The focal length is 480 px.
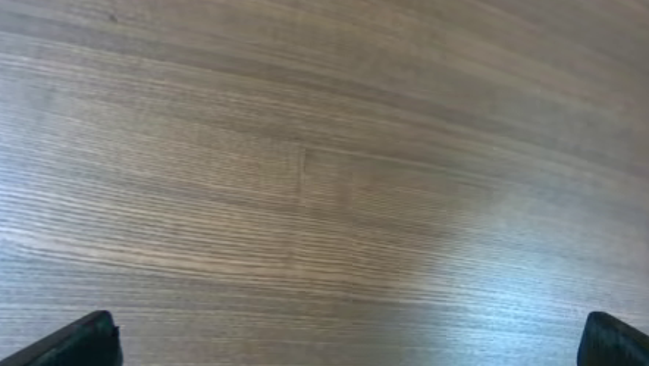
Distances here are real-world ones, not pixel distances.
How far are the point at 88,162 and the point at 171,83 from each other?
7.4 centimetres

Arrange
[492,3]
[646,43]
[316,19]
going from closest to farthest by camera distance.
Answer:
[316,19] < [492,3] < [646,43]

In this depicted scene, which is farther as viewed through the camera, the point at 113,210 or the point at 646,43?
the point at 646,43

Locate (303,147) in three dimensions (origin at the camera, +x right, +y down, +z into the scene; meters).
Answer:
(-0.015, -0.026, 0.349)

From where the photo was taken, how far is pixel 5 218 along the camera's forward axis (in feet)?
0.906

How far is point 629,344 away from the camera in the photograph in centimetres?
7.7

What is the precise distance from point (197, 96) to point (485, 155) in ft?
0.797

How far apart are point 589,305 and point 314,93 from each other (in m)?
0.305

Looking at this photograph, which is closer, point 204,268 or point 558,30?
point 204,268

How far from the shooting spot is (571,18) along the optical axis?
1.620 feet

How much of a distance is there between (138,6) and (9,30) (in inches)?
3.05

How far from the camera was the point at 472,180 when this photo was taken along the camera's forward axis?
1.302ft

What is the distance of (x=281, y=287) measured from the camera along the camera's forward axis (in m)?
0.321

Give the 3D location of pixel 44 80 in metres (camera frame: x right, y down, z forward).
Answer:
(-0.171, -0.063, 0.299)

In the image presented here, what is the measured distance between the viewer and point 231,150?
13.00 inches

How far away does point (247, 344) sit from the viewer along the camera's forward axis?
0.306 m

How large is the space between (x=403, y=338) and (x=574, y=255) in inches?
7.56

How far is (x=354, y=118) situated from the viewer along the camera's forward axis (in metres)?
0.370

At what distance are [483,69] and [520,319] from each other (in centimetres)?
22.2

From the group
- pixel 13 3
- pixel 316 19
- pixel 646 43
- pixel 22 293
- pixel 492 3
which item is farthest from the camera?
pixel 646 43

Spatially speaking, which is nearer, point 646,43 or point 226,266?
point 226,266

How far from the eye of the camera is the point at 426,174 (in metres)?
0.382

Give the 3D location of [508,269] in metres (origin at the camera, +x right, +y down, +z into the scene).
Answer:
(0.154, 0.072, 0.390)
